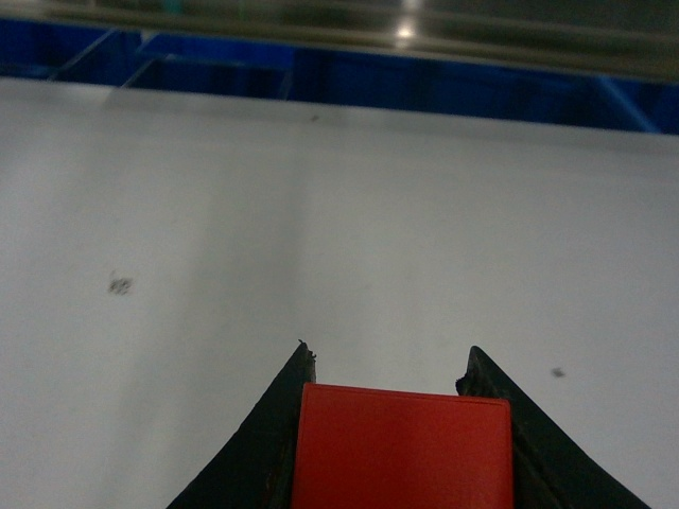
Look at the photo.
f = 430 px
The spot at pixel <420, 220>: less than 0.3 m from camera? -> no
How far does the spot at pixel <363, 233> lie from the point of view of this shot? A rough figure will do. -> The range from the camera to the spot at pixel <363, 233> is 0.35 m.
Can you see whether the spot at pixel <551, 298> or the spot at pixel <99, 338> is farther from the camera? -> Measured from the camera, the farther of the spot at pixel <551, 298> and the spot at pixel <99, 338> is the spot at pixel <551, 298>.
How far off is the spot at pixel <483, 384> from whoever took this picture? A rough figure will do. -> Seen from the camera, the spot at pixel <483, 384> lies at a depth of 0.09 m.
